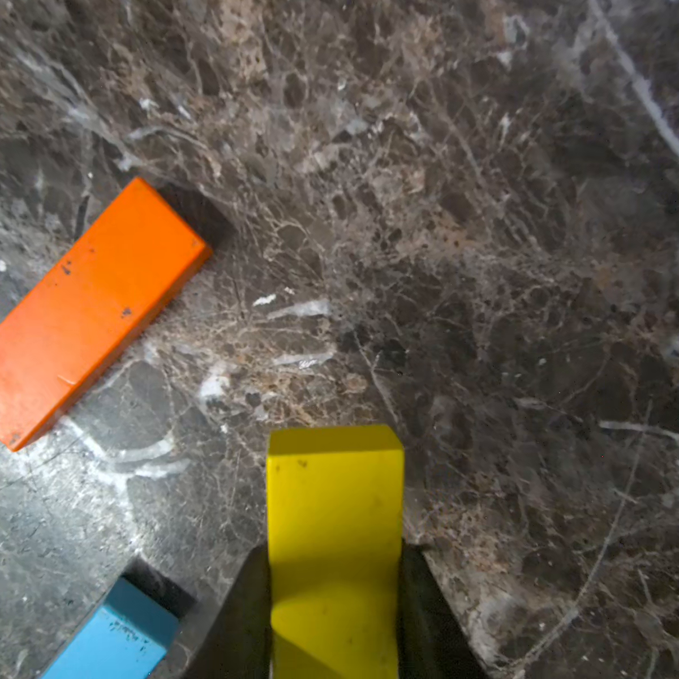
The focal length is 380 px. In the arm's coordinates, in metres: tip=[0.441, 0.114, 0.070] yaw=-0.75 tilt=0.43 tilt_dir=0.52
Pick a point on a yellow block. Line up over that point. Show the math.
Yellow block: at (334, 499)
Spot straight below the gripper: (330, 566)
Gap right in the picture ≈ -0.001 m
Gap up in the picture ≈ 0.021 m
Picture right, in the arm's axes = (cos(yaw), sin(yaw)) = (cos(-0.75), sin(-0.75)) = (0.732, -0.682)
Picture up, in the arm's axes = (-sin(yaw), cos(yaw)) = (0.682, 0.732)
Move = gap right · picture right + gap up · picture up = -0.001 · (0.732, -0.682) + 0.021 · (0.682, 0.732) = (0.014, 0.016) m
Goal = tip + move = (0.441, 0.114) + (0.014, 0.016) = (0.455, 0.130) m
Distance to move = √(0.014² + 0.016²) = 0.021 m
Already lined up (within 0.02 m)? 0.021 ≥ 0.02, so no
